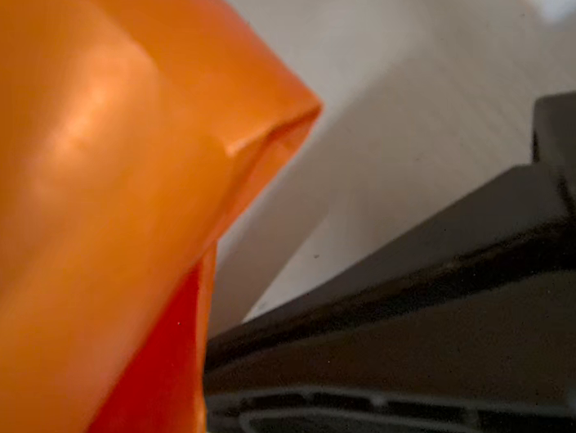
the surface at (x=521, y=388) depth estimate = 81 millimetres
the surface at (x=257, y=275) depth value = 141 millimetres
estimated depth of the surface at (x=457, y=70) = 164 millimetres
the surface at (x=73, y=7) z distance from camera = 67 millimetres
